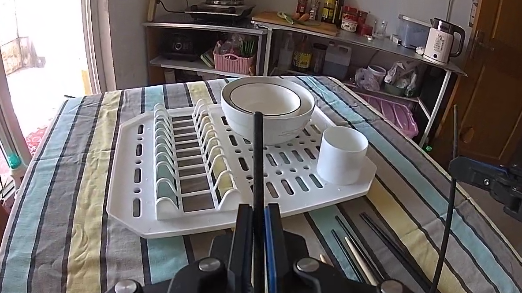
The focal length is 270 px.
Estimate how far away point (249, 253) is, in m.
0.088
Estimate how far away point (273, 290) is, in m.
0.073
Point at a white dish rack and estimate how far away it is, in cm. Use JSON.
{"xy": [183, 170], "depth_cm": 38.7}
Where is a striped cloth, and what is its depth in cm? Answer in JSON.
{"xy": [63, 252], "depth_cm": 24.4}
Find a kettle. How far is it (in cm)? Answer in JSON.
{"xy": [438, 49], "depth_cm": 113.1}
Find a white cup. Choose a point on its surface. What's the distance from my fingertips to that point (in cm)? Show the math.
Where the fingertips would meet: at (259, 212), depth ~ 13.1 cm
White cup: at (342, 138), depth ~ 39.9 cm
Ahead = object depth - fingertip depth = 39.9 - 13.1 = 26.8 cm
Right of the fingertips ~ 12.6 cm
Down from the fingertips ~ -4.0 cm
Distance = sqrt(ahead**2 + right**2 + down**2) = sqrt(26.8**2 + 12.6**2 + (-4.0)**2) = 29.9 cm
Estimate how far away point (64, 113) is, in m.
0.492
